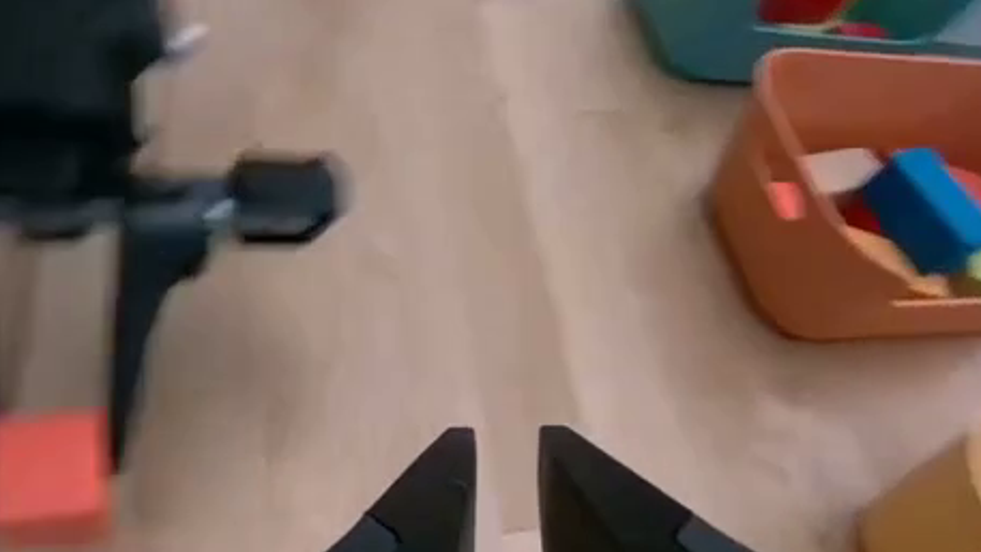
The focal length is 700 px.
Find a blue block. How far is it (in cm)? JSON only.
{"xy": [941, 228], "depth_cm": 34.3}
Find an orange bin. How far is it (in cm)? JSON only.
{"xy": [885, 104], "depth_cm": 39.2}
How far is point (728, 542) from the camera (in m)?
0.069
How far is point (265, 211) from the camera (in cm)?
22.1
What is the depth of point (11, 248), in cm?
30.1
